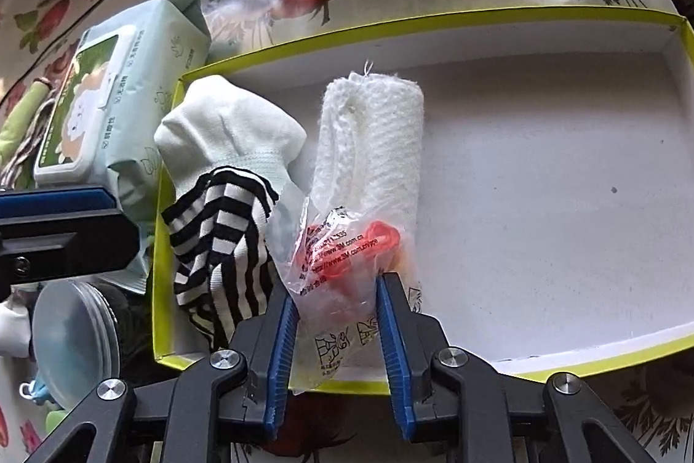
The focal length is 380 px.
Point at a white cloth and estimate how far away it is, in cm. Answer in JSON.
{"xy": [370, 140], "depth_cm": 14.8}
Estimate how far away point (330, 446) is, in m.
0.152
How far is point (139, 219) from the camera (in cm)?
17.2
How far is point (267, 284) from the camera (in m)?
0.143
